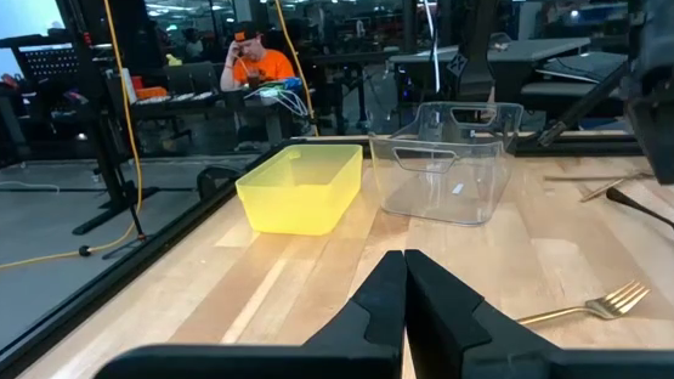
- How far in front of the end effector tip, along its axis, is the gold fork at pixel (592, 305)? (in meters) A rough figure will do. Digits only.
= 0.19
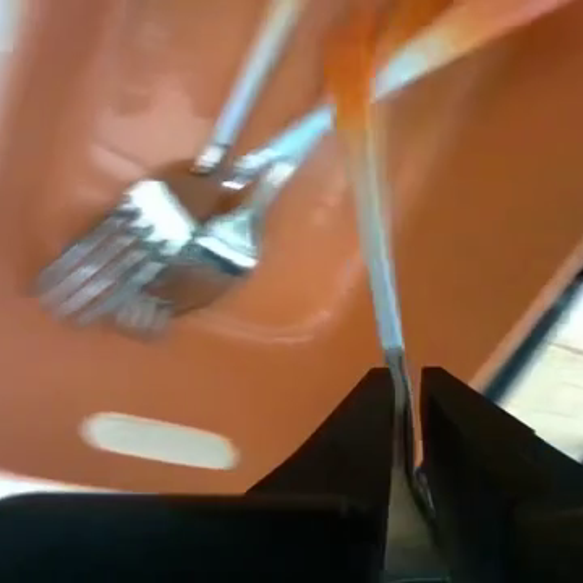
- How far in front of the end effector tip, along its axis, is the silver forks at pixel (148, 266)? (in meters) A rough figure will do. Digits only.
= 0.08
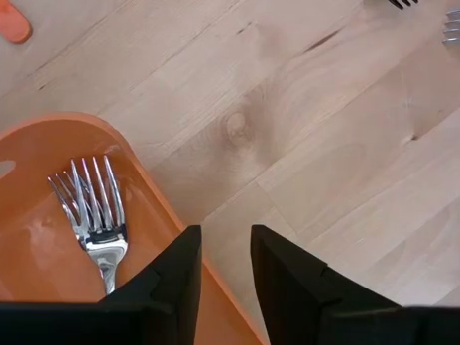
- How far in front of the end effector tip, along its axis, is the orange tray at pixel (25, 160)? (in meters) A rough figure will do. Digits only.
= 0.05
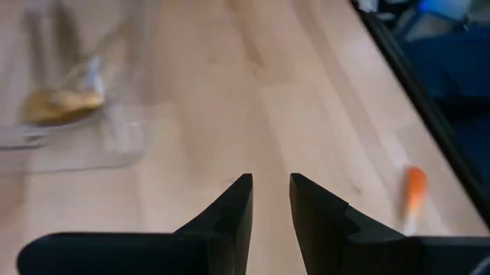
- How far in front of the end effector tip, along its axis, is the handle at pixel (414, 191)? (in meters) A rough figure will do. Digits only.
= 0.12
